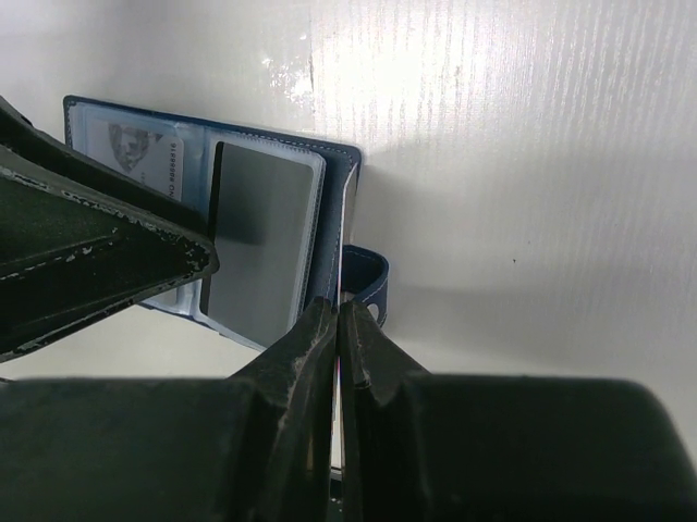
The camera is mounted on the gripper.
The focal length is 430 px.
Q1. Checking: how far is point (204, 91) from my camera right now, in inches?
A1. approximately 7.6 in

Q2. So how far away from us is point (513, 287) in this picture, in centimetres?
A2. approximately 17.5 cm

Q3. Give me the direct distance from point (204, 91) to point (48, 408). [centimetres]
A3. approximately 18.8 cm

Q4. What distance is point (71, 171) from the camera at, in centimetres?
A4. approximately 16.0 cm

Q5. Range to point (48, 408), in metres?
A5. approximately 0.031 m

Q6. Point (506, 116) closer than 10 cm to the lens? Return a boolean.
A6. false

